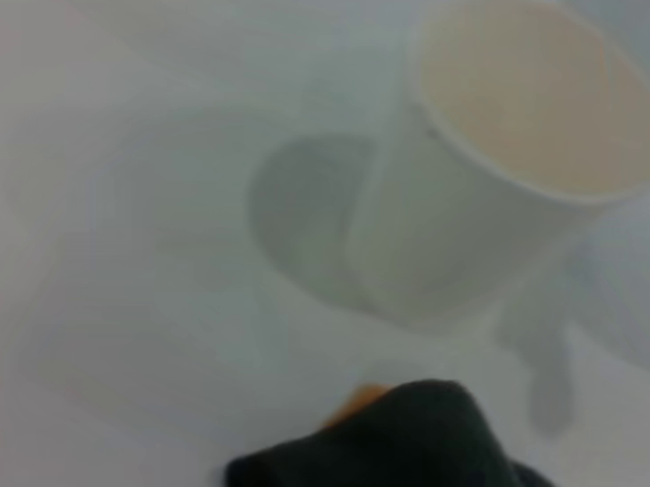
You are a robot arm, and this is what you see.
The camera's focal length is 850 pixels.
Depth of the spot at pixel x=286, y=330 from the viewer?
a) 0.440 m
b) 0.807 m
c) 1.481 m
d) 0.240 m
d)
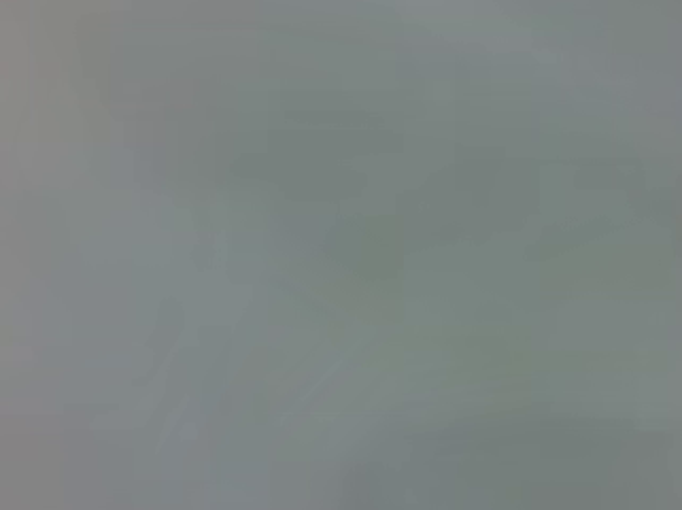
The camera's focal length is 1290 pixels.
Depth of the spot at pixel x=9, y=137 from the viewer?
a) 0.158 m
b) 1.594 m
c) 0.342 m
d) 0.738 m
c)
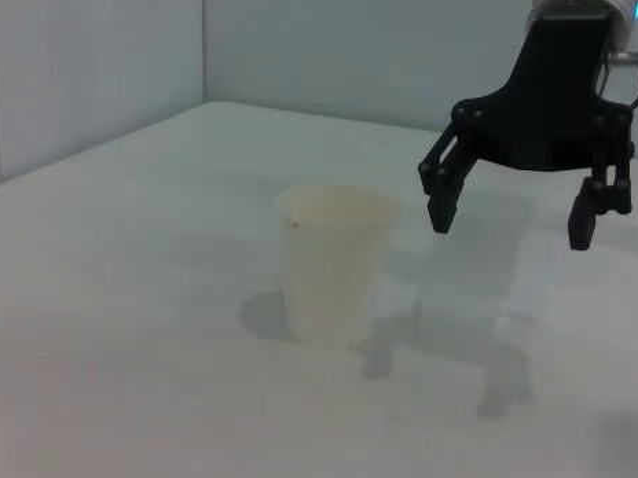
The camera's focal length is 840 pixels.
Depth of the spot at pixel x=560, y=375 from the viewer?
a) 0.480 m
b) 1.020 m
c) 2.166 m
a)
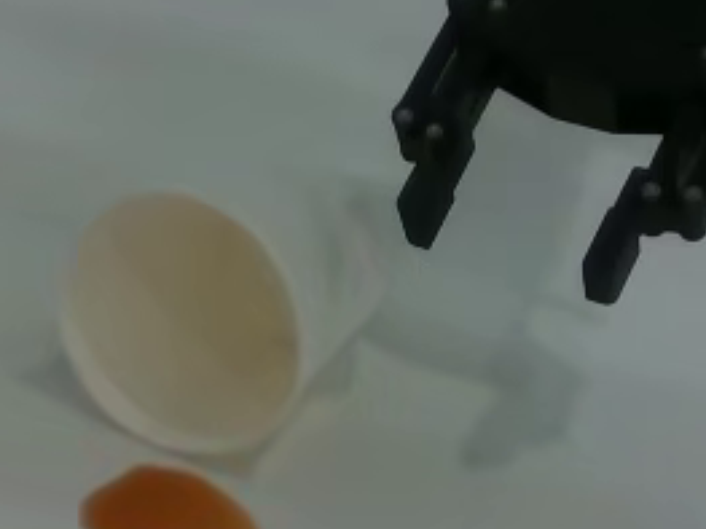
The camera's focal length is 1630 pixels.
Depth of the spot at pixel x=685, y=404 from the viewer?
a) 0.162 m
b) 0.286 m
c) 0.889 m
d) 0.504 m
d)
